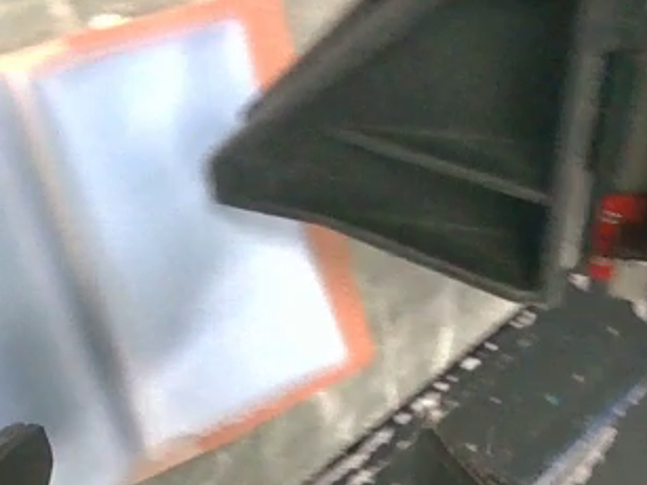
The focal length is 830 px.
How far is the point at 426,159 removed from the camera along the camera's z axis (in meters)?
0.159

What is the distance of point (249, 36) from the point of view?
0.213m

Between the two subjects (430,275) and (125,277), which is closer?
(125,277)

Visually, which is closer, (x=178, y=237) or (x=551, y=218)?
(x=551, y=218)

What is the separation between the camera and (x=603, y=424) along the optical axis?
313 mm

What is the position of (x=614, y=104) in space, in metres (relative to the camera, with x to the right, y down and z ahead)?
(0.046, -0.022, 0.139)

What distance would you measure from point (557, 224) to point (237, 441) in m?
0.111

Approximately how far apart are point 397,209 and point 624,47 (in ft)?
0.193

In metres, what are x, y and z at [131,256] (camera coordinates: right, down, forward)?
(-0.046, 0.003, 0.198)

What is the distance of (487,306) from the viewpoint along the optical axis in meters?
0.275

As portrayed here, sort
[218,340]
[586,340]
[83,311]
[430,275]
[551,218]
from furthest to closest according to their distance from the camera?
1. [586,340]
2. [430,275]
3. [218,340]
4. [83,311]
5. [551,218]

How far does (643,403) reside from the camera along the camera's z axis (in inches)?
12.92

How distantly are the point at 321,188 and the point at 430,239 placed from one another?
26 mm

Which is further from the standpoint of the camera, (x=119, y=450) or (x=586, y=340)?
(x=586, y=340)

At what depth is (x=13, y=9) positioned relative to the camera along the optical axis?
178 millimetres

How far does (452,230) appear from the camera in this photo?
17.0 cm

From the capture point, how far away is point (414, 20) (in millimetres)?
148

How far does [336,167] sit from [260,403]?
0.079 meters

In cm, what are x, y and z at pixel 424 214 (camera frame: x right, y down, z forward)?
(2.0, -0.5, 17.3)

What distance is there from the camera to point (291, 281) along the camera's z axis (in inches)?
8.90

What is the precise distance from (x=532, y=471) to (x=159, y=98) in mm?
189

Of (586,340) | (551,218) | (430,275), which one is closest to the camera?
(551,218)

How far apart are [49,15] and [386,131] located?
0.079 m
